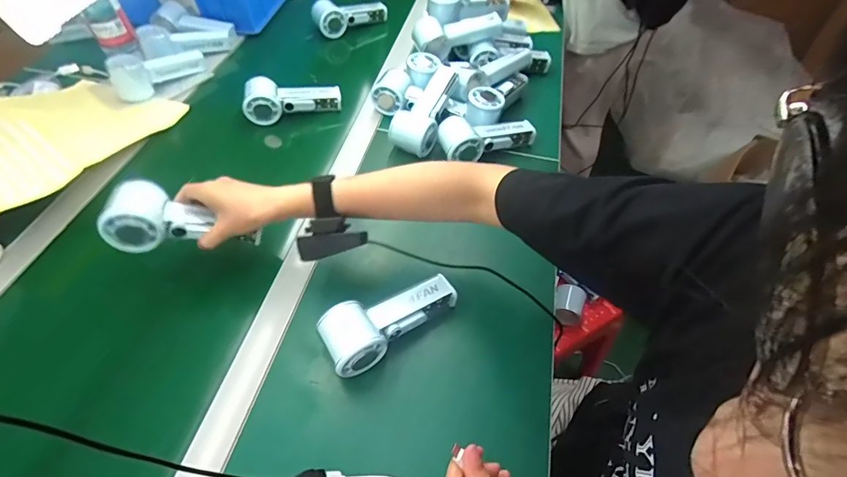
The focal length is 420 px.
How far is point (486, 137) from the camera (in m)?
0.610
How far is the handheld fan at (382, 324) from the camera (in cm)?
46.5
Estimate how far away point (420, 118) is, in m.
0.638
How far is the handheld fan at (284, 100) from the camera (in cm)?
69.6
